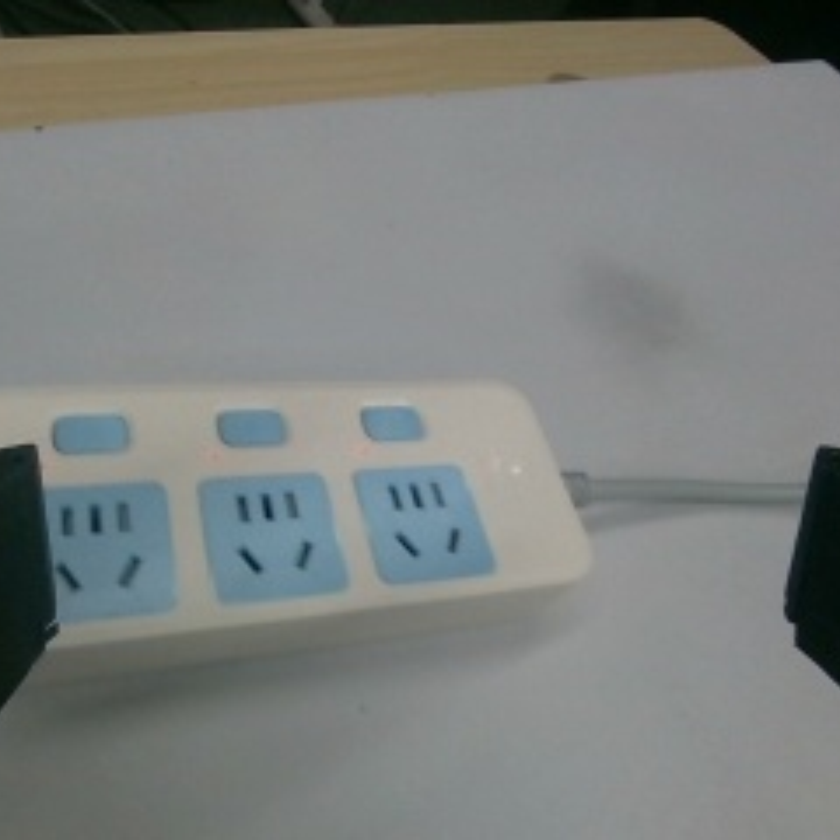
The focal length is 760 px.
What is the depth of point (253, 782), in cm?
18.8
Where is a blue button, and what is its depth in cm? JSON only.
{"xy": [85, 432], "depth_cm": 19.4}
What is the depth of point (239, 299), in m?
0.277
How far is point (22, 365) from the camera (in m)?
0.237
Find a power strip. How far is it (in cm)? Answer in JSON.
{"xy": [281, 516], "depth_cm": 19.6}
